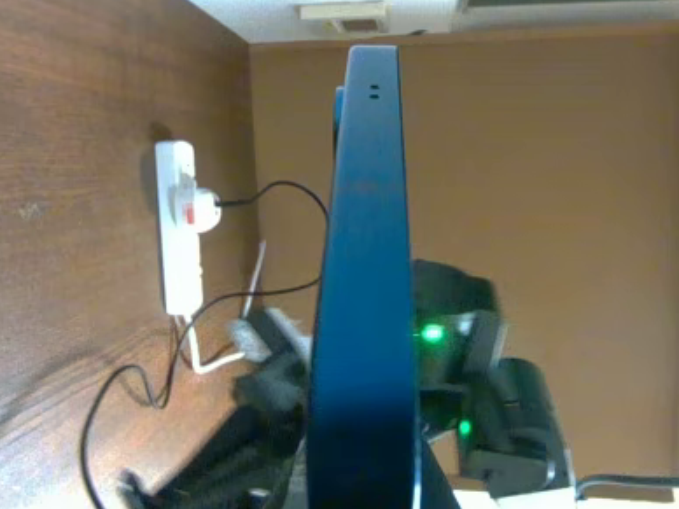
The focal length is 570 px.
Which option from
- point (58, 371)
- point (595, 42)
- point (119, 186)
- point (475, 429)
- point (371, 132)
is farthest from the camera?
point (595, 42)

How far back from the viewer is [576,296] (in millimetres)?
990

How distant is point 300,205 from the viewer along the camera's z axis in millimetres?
1070

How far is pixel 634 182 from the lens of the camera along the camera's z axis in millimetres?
948

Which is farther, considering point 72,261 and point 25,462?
point 72,261

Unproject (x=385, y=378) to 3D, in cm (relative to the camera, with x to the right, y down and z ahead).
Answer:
(0.6, 1.5, 6.8)

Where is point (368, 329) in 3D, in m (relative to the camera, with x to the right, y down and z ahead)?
(0.004, 0.010, 0.072)

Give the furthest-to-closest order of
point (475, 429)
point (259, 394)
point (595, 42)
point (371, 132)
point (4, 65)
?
point (595, 42) → point (4, 65) → point (475, 429) → point (259, 394) → point (371, 132)

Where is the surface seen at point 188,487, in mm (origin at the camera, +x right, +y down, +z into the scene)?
(-76, 118, 295)

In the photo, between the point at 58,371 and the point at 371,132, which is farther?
the point at 58,371

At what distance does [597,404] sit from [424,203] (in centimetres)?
48.7

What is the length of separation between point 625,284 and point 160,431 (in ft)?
2.589

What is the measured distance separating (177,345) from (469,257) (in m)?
0.534

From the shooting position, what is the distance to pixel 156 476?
66.4 cm

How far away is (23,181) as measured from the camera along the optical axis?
1.485 ft

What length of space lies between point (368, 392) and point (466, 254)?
0.973m

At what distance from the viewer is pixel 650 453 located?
99.9 centimetres

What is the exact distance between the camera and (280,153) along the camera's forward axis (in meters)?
1.066

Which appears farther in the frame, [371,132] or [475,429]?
[475,429]

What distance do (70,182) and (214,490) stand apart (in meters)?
0.334

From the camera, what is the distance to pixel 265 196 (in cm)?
107.7

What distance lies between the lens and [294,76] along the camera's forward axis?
1040 mm

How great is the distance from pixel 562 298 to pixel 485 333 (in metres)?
0.735
